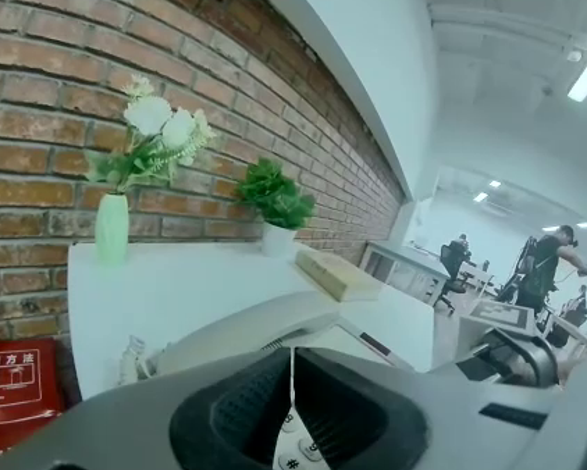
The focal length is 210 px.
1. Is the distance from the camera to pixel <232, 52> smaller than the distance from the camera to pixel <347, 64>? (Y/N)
Y
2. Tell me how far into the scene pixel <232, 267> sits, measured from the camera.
0.475m
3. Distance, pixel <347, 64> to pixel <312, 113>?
0.212m
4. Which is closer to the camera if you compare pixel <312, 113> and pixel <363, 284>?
Pixel <363, 284>
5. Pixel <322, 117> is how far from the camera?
0.782m
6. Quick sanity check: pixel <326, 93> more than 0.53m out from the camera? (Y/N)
Y
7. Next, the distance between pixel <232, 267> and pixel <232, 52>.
0.542m
